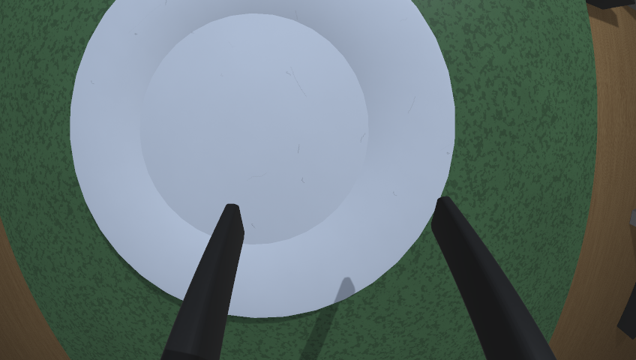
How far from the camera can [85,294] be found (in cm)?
17.5

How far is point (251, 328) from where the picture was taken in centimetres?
19.0

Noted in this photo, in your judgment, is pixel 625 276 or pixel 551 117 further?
pixel 625 276

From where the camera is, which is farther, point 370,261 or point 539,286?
point 539,286

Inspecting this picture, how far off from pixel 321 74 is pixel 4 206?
0.28m

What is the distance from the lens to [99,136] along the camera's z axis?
138 mm

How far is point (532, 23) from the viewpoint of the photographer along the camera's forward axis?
152 mm

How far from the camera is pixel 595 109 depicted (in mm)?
172

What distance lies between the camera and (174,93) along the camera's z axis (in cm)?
14.4

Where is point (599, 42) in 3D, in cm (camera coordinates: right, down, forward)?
(121.9, -59.6, 75.3)

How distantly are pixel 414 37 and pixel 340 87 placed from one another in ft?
0.16

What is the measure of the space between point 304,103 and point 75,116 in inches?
5.48

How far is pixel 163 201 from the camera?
158 mm

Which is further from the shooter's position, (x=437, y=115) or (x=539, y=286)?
(x=539, y=286)

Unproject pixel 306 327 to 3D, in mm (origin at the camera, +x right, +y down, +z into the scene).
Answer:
(-8, 106, 193)

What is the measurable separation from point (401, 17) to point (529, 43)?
0.11 metres

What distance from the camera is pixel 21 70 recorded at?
12.8cm
